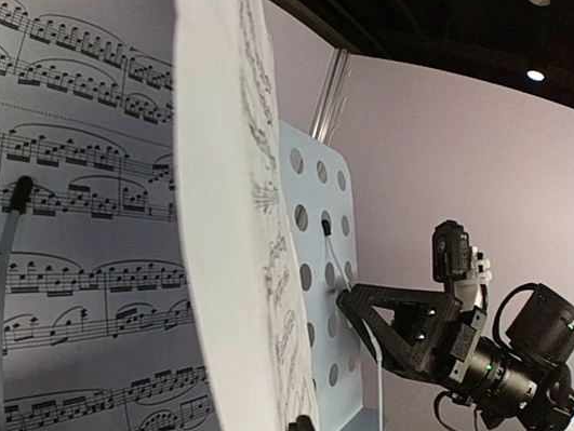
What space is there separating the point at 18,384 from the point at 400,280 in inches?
29.74

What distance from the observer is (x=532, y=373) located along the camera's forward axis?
25.4 cm

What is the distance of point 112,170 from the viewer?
0.131 meters

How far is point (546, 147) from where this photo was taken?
1.889 ft

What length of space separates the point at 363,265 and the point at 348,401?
53.2 centimetres

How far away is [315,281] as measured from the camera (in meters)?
0.263

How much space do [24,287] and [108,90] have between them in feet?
0.273

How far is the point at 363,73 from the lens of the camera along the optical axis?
2.636ft

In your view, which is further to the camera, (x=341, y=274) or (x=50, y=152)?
(x=341, y=274)

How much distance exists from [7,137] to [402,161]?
29.51 inches

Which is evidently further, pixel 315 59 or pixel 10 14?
pixel 315 59

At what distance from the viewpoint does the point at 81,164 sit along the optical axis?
0.119 m

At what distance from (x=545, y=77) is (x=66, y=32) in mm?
3701

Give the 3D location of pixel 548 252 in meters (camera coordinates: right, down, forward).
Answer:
(0.502, 0.061, 0.573)

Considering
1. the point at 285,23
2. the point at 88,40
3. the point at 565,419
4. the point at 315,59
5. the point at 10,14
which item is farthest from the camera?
the point at 315,59

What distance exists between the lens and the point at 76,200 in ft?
0.380

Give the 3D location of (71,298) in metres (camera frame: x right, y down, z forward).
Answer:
(-0.075, 0.028, 0.109)

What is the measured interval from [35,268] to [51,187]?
2.8 cm

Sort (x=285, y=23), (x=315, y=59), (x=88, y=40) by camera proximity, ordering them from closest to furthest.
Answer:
1. (x=88, y=40)
2. (x=285, y=23)
3. (x=315, y=59)

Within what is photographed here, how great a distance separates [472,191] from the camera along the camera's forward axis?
2.189 feet

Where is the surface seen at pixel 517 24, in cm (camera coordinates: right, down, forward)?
(191.5, -163.9, 236.3)

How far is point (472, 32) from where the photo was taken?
9.557 feet

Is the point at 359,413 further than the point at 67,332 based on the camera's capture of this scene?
Yes
